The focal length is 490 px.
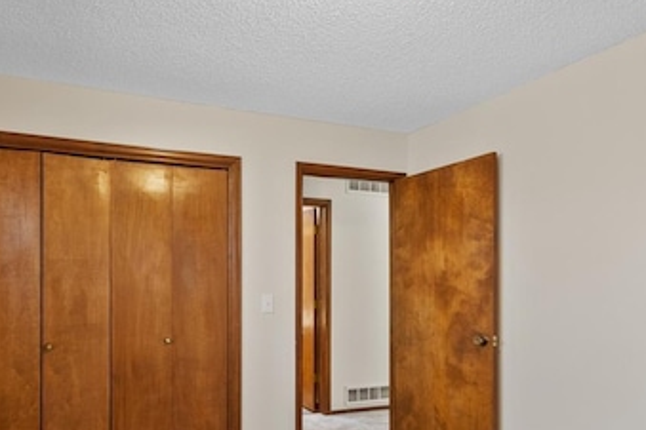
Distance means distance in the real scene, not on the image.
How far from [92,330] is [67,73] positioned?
1406mm

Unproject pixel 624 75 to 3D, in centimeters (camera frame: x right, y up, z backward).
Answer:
(135, 61, -269)

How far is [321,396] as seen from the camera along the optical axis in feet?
15.5

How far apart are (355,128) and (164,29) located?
5.80 ft

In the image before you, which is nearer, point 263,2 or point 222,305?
point 263,2

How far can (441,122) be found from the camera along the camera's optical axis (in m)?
3.71

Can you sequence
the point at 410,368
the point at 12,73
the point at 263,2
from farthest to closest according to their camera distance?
1. the point at 410,368
2. the point at 12,73
3. the point at 263,2

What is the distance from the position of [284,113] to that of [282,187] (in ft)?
1.59

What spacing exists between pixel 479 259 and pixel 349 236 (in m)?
2.02

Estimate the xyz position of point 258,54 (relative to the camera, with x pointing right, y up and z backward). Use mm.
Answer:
(-343, 771, -2529)

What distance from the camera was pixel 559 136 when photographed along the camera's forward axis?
116 inches

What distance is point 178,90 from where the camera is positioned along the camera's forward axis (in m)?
2.88

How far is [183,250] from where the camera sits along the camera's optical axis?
2923 mm

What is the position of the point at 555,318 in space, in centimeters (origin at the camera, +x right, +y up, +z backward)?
(120, -58, -282)

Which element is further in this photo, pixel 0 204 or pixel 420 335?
pixel 420 335

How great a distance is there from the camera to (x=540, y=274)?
9.60ft

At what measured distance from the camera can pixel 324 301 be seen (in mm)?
4819

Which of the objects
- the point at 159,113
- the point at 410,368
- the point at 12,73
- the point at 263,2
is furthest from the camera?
the point at 410,368

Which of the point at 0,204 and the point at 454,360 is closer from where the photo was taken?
the point at 0,204

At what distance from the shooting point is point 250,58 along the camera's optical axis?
2.56 metres

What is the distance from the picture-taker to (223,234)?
3.09m

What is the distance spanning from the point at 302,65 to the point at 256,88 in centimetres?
37

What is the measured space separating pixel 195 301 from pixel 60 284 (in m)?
0.80
